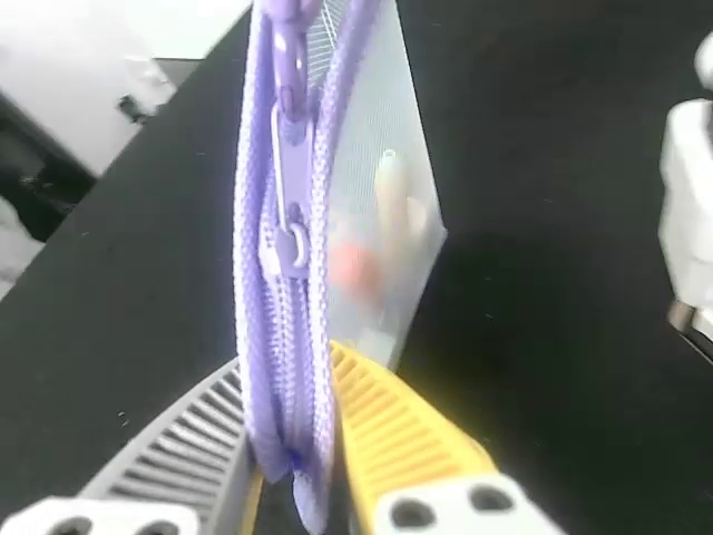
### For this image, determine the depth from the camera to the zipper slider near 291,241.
It's about 9.9 centimetres away.

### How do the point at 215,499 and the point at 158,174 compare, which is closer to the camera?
The point at 215,499 is nearer the lens.

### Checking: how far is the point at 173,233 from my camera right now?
Roughly 44.6 centimetres.

